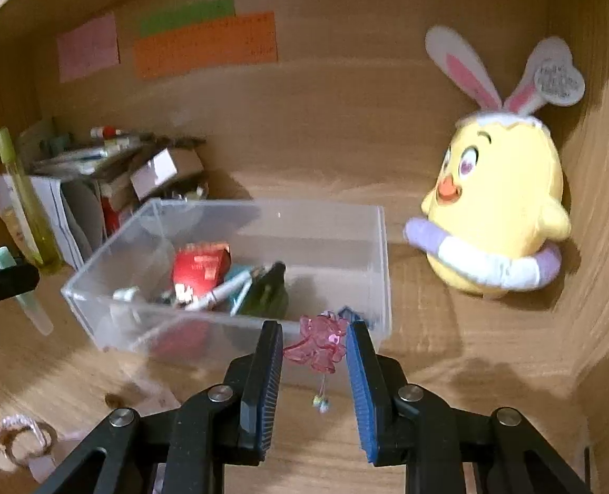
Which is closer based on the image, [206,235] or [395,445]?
[395,445]

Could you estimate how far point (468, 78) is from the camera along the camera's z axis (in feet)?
0.886

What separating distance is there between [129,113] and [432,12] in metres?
0.424

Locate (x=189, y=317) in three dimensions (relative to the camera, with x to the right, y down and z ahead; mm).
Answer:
(-75, 46, 200)

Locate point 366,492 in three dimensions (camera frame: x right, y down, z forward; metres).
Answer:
(0.038, 0.154, 0.159)

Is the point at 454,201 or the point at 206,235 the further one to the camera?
the point at 206,235

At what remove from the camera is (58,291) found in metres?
0.334

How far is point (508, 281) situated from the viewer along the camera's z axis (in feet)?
0.696

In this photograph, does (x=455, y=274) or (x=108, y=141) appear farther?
(x=108, y=141)

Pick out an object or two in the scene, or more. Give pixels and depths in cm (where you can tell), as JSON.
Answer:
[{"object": "clear box", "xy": [233, 213]}, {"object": "orange note", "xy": [206, 43], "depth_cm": 33.4}, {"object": "pink see-through charm", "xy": [320, 343]}, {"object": "pink note", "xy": [88, 45], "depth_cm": 34.6}, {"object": "green note", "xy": [188, 16], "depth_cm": 31.5}, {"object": "red packet", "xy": [201, 266], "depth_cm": 31.6}]

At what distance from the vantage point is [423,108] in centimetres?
33.2

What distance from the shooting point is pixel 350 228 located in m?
0.322

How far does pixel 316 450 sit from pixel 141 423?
0.162m

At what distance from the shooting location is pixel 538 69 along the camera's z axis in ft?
0.703

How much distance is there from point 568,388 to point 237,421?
0.281 meters

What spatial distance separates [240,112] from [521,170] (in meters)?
0.323

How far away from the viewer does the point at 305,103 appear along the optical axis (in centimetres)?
35.9

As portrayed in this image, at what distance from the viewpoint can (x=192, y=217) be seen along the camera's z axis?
0.343 meters
